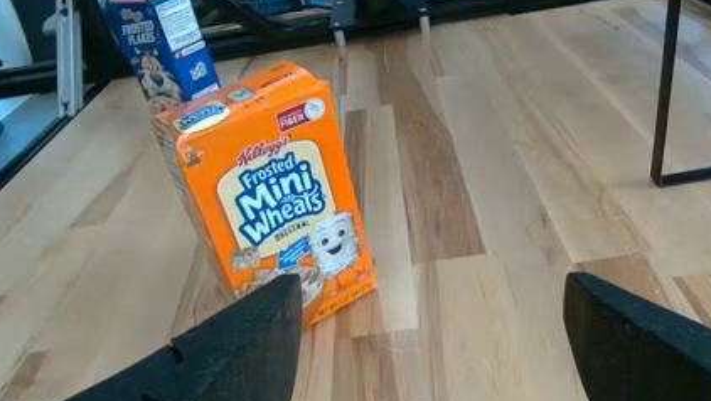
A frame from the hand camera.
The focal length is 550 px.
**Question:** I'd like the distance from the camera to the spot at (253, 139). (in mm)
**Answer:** roughly 239 mm

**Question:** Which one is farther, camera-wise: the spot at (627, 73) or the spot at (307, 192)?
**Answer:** the spot at (627, 73)

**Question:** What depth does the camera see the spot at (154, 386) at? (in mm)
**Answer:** roughly 65 mm

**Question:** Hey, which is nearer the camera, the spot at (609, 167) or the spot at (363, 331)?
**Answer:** the spot at (363, 331)

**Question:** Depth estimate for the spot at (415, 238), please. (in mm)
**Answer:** roughly 342 mm

